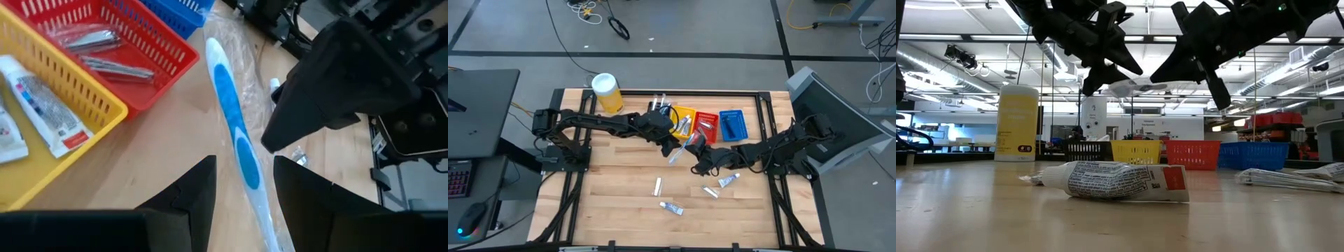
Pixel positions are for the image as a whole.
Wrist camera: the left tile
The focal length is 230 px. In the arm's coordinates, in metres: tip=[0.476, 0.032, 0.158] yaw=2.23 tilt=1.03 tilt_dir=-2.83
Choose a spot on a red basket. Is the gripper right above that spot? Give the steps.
Red basket: at (105, 49)
Going straight down, the gripper lands at: (158, 223)
Offset right in the image: about -0.101 m
Offset up in the image: about 0.183 m
Image right, in the arm's axes = (cos(yaw), sin(yaw)) = (cos(2.23), sin(2.23)) = (-0.612, 0.790)
Image up, in the arm's axes = (-sin(yaw), cos(yaw)) = (-0.790, -0.612)
Move = offset right * image right + offset up * image up = -0.101 * (-0.612, 0.790) + 0.183 * (-0.790, -0.612) = (-0.083, -0.192) m
New position = tip + move = (0.476, 0.032) + (-0.083, -0.192) = (0.393, -0.160) m
Distance to move = sqrt((-0.083)^2 + (-0.192)^2) = 0.209 m
Lined up (within 0.02 m)? 0.209 >= 0.02, so no
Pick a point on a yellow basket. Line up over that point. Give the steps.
Yellow basket: at (32, 142)
Going straight down, the gripper lands at: (158, 223)
Offset right in the image: about -0.123 m
Offset up in the image: about 0.054 m
Image right, in the arm's axes = (cos(yaw), sin(yaw)) = (cos(2.23), sin(2.23)) = (-0.612, 0.790)
Image up, in the arm's axes = (-sin(yaw), cos(yaw)) = (-0.790, -0.612)
Move = offset right * image right + offset up * image up = -0.123 * (-0.612, 0.790) + 0.054 * (-0.790, -0.612) = (0.033, -0.130) m
New position = tip + move = (0.476, 0.032) + (0.033, -0.130) = (0.509, -0.098) m
Distance to move = sqrt(0.033^2 + (-0.130)^2) = 0.134 m
Lined up before the move (within 0.02 m)? 0.134 >= 0.02, so no
